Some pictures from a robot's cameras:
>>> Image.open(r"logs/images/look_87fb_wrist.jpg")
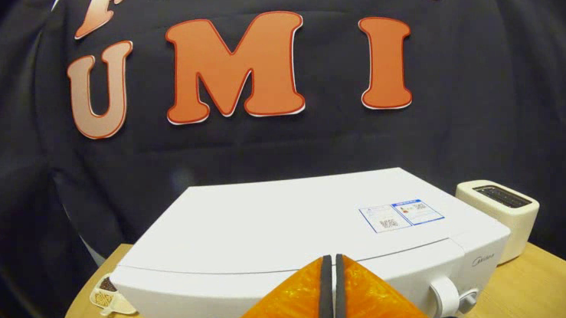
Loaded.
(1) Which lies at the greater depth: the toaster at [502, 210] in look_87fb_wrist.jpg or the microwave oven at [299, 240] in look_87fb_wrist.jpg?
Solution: toaster
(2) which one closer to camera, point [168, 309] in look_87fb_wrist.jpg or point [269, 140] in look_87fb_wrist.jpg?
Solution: point [168, 309] in look_87fb_wrist.jpg
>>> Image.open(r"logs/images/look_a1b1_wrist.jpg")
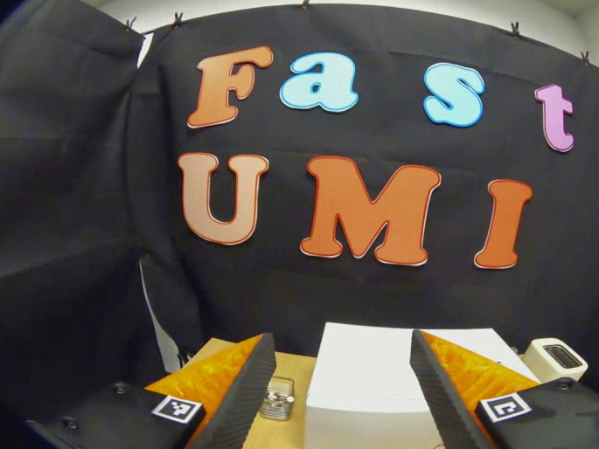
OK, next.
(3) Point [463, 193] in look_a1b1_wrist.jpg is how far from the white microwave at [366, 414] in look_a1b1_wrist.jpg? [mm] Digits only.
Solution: 659
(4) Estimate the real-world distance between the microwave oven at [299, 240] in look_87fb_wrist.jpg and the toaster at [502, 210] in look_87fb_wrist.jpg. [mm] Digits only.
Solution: 412
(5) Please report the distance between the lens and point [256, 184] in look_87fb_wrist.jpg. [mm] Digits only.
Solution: 418
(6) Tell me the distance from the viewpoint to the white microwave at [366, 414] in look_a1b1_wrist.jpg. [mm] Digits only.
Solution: 311
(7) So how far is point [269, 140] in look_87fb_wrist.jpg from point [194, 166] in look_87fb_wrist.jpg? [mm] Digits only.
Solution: 218
